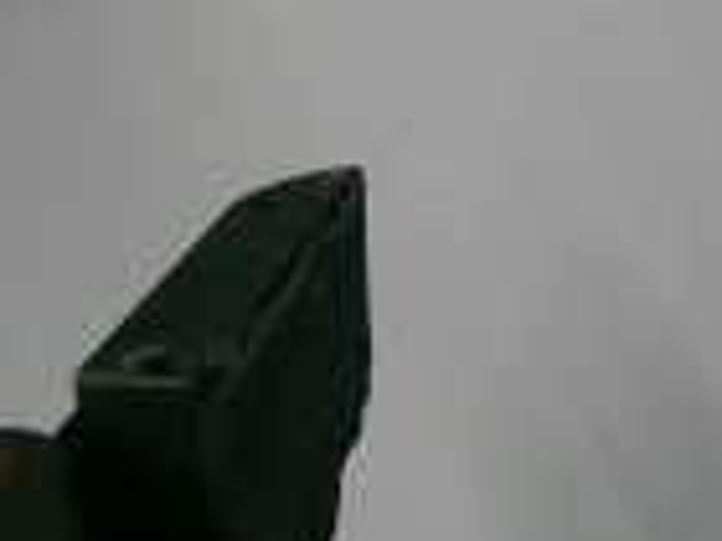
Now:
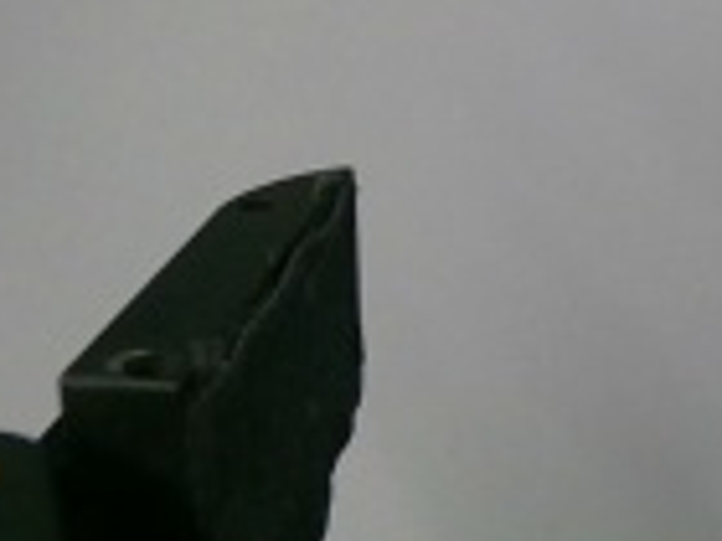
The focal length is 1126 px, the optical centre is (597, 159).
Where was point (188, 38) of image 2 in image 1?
[359, 33]
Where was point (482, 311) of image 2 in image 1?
[661, 356]
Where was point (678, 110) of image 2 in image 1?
out of view
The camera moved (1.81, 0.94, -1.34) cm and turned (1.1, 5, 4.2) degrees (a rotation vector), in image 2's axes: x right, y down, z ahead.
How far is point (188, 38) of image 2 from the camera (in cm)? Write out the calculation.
In image 1: (359, 33)
Lens distortion: small
With the camera's turn undone = (359, 33) rotated by (-1.1, -5, -4.2) degrees = (247, 74)
Shift in x = 247 - 188 = 59 px
Pixels from centre = 247 - 597 = -350 px
Depth = (focal length * move right - pixels from centre * move ahead) / shift = (1126 * 1.81 - (-350) * (-1.34)) / 59 = (2038.06 - 469) / 59 = 1569.06 / 59 = 26.6 cm
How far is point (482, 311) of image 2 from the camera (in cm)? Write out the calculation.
In image 1: (661, 356)
Lens distortion: small
With the camera's turn undone = (661, 356) rotated by (-1.1, -5, -4.2) degrees = (578, 376)
Shift in x = 578 - 482 = 96 px
Pixels from centre = 578 - 597 = -19 px
Depth = (focal length * move right - pixels from centre * move ahead) / shift = (1126 * 1.81 - (-19) * (-1.34)) / 96 = (2038.06 - 25.46) / 96 = 2012.6 / 96 = 21.0 cm
